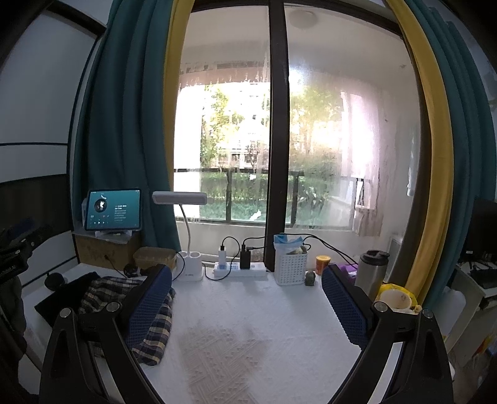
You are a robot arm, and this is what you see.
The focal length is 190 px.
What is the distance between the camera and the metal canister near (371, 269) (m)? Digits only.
0.406

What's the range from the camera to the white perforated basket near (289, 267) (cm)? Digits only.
59.6

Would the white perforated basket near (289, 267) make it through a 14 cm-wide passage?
Yes.

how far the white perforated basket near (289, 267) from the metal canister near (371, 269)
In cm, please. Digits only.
27.0

